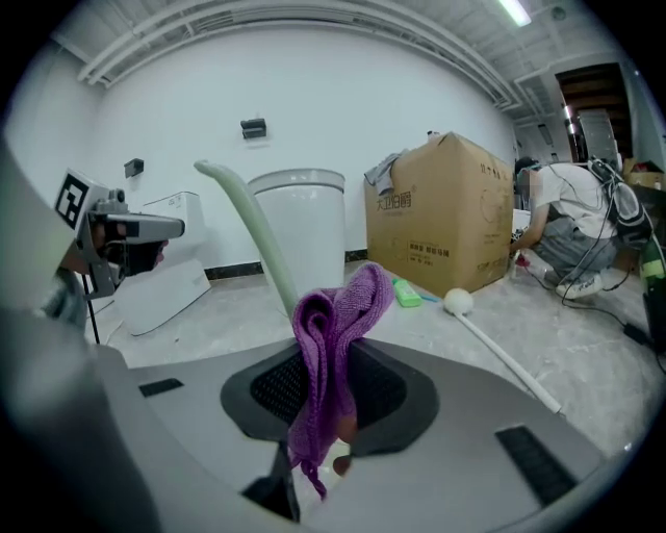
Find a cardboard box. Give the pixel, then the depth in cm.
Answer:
(441, 213), 53.5 cm

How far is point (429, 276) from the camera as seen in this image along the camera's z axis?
0.651 meters

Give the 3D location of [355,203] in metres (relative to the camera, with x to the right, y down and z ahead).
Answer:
(0.166, -0.472, 1.175)

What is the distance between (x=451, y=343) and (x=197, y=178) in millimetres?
1673

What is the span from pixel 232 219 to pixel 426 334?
1288 mm

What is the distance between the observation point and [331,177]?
408 millimetres

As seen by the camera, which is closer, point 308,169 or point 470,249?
point 308,169

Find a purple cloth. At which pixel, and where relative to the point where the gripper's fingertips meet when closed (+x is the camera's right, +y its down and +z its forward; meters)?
(330, 332), offset (0.005, -0.009, -0.010)

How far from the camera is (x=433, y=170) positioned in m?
0.519

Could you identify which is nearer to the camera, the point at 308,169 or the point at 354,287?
the point at 354,287

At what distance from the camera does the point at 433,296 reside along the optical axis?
0.609m

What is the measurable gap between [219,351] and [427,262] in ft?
2.848

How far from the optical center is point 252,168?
0.949 meters

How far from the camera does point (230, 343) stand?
0.423 metres

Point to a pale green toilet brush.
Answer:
[264, 237]

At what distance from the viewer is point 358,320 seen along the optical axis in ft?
0.312

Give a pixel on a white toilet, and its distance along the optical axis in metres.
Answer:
(302, 224), 0.395 metres

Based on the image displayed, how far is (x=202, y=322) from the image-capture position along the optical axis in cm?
52.7

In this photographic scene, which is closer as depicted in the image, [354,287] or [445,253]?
[354,287]

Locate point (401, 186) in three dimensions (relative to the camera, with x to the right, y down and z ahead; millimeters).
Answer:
(344, -396, 725)

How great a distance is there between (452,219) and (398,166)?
0.416 m
